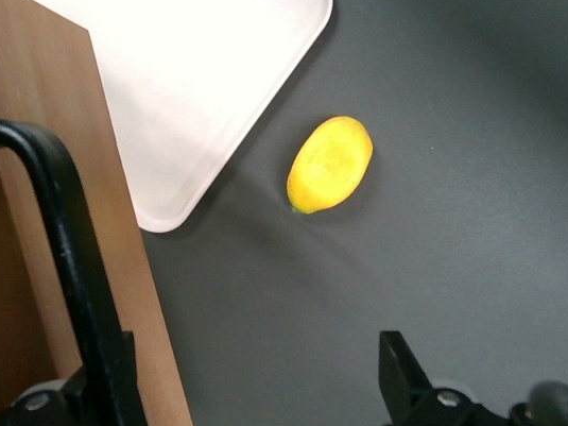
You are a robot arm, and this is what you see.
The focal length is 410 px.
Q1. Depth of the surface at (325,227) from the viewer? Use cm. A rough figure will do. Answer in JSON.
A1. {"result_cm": 37}

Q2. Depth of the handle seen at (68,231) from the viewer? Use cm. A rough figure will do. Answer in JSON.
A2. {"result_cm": 11}

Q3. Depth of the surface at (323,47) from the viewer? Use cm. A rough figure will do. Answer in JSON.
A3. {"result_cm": 34}

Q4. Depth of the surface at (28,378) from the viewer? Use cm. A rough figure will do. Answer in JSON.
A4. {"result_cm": 13}

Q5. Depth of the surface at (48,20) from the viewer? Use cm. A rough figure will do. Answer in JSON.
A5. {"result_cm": 18}

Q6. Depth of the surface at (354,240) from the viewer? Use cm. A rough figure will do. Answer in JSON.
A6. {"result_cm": 37}

